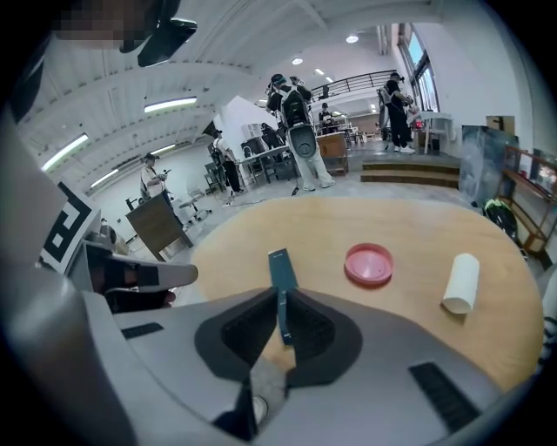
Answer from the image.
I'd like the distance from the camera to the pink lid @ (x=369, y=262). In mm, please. Looks like 203 mm.
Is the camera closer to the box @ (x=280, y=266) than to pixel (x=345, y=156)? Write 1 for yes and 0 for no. 1
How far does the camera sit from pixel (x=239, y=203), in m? Estimated at 2.475 m.
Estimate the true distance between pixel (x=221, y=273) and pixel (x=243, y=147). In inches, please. Straight line: 166.9 in.
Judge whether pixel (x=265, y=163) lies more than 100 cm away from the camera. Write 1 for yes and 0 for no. 1
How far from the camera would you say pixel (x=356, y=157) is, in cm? It's roughly 208.2 cm from the lens.
